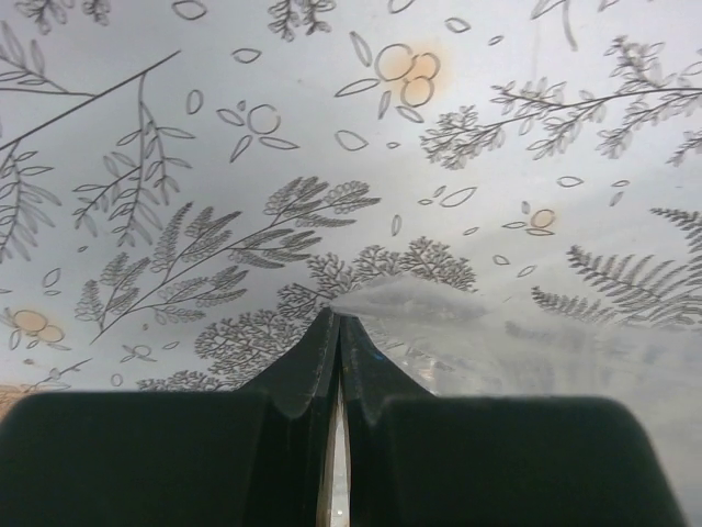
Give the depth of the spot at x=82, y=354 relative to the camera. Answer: 6.1 inches.
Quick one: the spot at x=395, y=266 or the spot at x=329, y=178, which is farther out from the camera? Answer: The spot at x=395, y=266.
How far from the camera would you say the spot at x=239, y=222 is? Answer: 5.2 inches.
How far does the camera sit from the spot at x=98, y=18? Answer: 3.8 inches.
